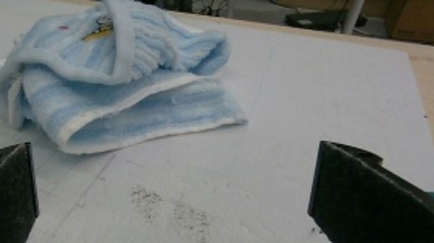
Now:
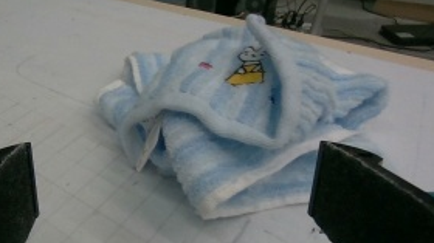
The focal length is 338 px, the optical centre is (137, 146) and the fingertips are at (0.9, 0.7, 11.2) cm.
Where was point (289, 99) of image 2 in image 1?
[121, 42]
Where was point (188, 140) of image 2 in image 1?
[43, 86]
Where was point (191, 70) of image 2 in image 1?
[47, 31]
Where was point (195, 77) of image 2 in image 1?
[49, 36]
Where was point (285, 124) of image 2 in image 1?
[119, 62]
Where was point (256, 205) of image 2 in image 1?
[120, 142]
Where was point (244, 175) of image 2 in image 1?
[93, 110]
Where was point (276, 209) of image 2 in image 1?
[138, 144]
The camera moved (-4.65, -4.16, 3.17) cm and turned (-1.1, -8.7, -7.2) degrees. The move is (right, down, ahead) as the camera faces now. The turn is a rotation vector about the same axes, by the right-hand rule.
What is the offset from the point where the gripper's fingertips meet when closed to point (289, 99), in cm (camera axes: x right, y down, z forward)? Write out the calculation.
In image 1: (121, 42)
Lens distortion: small
Without the rotation = (121, 42) rotated by (1.1, 8.7, 7.2) degrees = (186, 36)
Parallax in x = 186 - 289 = -103 px
Pixels from centre = 186 - 137 = 49 px
Depth = (focal length · move right - pixels from centre · move ahead) / parallax = (338 · (-4.65) - 49 · 3.17) / (-103) = (-1571.7 - 155.33) / (-103) = -1727.03 / (-103) = 16.8 cm
Right of the camera = (x - centre x) · depth / focal length = (289 - 137) · 16.8 / 338 = 7.6 cm
Down from the camera = (y - centre y) · depth / focal length = (99 - 146) · 16.8 / 338 = -2.3 cm
From the fingertips = (right, down, depth) - fingertips = (7.6, -2.3, 16.8) - (0.9, 0.7, 11.2) = (6.7, -3.0, 5.6) cm
If I closed now, would that point be between the fingertips? no
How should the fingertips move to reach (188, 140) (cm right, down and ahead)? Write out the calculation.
In image 1: (43, 86)
Lens distortion: small
Without the rotation = (43, 86) rotated by (1.1, 8.7, 7.2) degrees = (104, 73)
Parallax in x = 104 - 188 = -84 px
Pixels from centre = 104 - 137 = -33 px
Depth = (focal length · move right - pixels from centre · move ahead) / parallax = (338 · (-4.65) - (-33) · 3.17) / (-84) = (-1571.7 - (-104.61)) / (-84) = -1467.09 / (-84) = 17.5 cm
Right of the camera = (x - centre x) · depth / focal length = (188 - 137) · 17.5 / 338 = 2.6 cm
Down from the camera = (y - centre y) · depth / focal length = (140 - 146) · 17.5 / 338 = -0.3 cm
From the fingertips = (right, down, depth) - fingertips = (2.6, -0.3, 17.5) - (0.9, 0.7, 11.2) = (1.7, -1.0, 6.3) cm
If I closed now, would that point be between the fingertips? no
